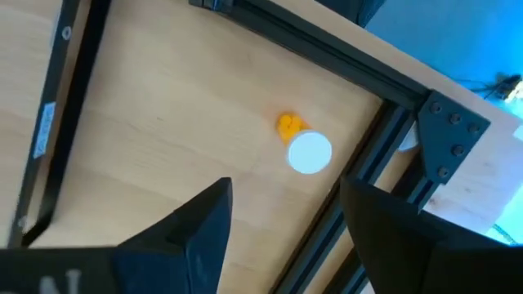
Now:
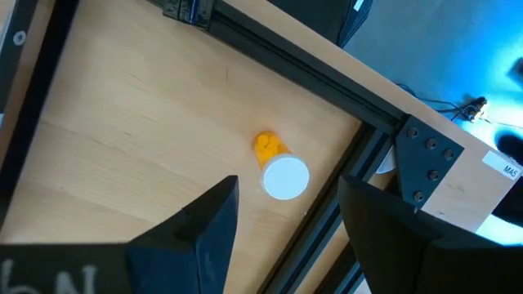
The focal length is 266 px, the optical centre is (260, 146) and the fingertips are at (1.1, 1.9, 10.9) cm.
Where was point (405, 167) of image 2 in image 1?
[428, 143]
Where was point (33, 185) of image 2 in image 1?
[80, 170]
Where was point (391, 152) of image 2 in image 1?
[414, 128]
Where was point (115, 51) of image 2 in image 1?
[146, 41]
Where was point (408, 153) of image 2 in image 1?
[431, 128]
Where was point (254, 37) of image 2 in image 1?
[275, 21]
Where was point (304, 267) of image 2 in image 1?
[322, 252]
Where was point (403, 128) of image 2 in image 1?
[425, 104]
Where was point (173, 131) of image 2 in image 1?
[201, 115]
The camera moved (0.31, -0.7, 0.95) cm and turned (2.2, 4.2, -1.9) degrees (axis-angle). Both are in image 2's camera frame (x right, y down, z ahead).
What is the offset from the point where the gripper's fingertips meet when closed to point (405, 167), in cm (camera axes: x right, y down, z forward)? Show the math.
Match in image 1: (428, 143)
Lens distortion: small
Without the rotation = (428, 143) rotated by (-2.2, -4.2, 1.9) degrees = (402, 158)
Parallax in y = 158 - 167 = -9 px, too small to triangulate
Depth by eye ≈ 20.7 cm
Right of the camera = (x - centre x) × depth / focal length = (405 - 260) × 20.7 / 266 = 11.3 cm
Down from the camera = (y - centre y) × depth / focal length = (167 - 146) × 20.7 / 266 = 1.6 cm
From the fingertips = (right, down, depth) - fingertips = (11.3, 1.6, 20.7) - (1.1, 1.9, 10.9) = (10.2, -0.3, 9.8) cm
Between the fingers? no
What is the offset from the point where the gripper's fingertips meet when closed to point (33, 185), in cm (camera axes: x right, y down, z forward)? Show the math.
Match in image 1: (80, 170)
Lens distortion: small
Without the rotation = (80, 170) rotated by (-2.2, -4.2, 1.9) degrees = (48, 175)
Parallax in x = 48 - 33 = 15 px
Pixels from centre = 48 - 260 = -212 px
Depth = (focal length × move right - pixels from centre × move ahead) / parallax = (266 × 0.31 - (-212) × 0.95) / 15 = (82.46 - (-201.4)) / 15 = 283.86 / 15 = 18.9 cm
Right of the camera ≈ -16.4 cm
Down from the camera ≈ 2.9 cm
From the fingertips = (right, down, depth) - fingertips = (-16.4, 2.9, 18.9) - (1.1, 1.9, 10.9) = (-17.5, 1.0, 8.0) cm
Between the fingers? no
